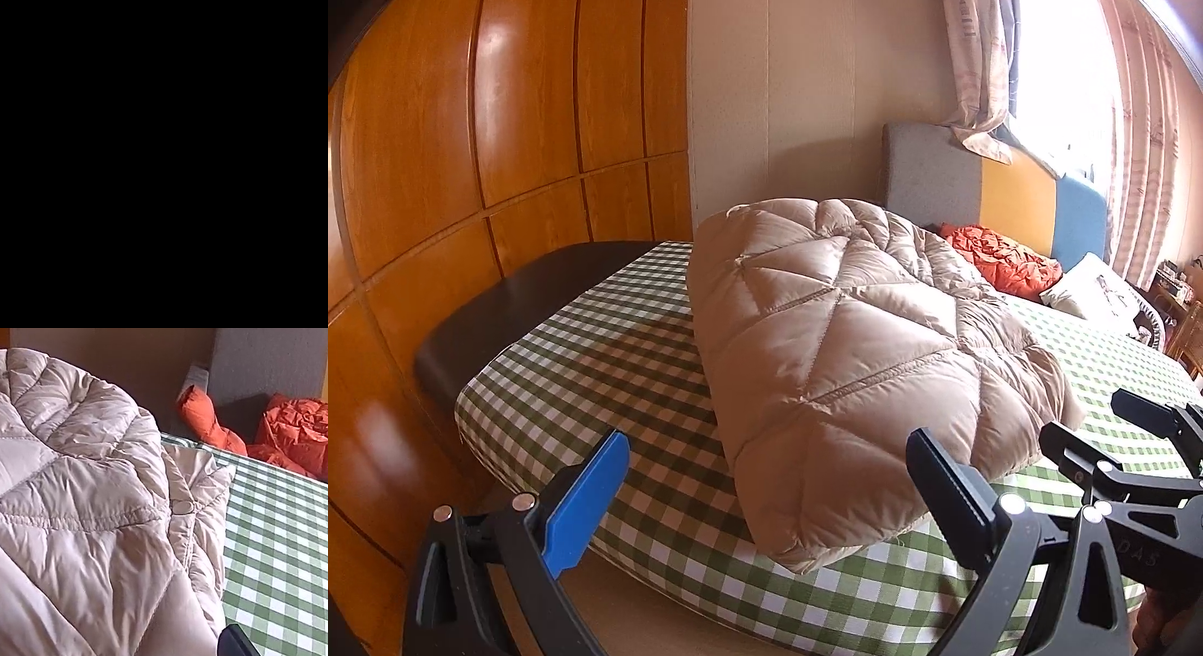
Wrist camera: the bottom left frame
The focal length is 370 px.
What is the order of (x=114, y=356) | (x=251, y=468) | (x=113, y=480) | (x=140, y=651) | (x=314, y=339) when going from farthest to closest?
(x=114, y=356) > (x=314, y=339) > (x=251, y=468) > (x=113, y=480) > (x=140, y=651)

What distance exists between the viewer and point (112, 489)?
19.0cm

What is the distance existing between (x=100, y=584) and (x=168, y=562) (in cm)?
3.1

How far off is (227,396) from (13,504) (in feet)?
3.27

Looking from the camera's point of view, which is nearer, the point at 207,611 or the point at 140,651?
the point at 140,651

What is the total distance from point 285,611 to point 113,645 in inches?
7.92

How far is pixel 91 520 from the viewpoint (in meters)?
0.18

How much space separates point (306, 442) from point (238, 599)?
0.65 meters

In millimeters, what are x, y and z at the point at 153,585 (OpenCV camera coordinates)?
(-4, 40, 153)

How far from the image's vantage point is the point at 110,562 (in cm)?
16.2

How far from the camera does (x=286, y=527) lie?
398 millimetres

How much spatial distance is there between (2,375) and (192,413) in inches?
18.44

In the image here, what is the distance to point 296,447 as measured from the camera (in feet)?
2.76

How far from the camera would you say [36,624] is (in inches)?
5.18

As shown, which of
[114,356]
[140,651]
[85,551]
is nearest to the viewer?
[140,651]

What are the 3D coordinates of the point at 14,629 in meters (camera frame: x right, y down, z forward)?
(-0.057, 0.054, 0.128)

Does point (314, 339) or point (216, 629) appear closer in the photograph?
point (216, 629)

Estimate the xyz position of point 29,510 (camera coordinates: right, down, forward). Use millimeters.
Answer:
(-66, 9, 172)

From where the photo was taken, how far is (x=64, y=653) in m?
0.13

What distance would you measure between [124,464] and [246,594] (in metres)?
0.17

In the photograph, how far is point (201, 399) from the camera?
2.380ft

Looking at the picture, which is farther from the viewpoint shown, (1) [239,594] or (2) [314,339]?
(2) [314,339]

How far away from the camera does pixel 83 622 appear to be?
14.0 cm
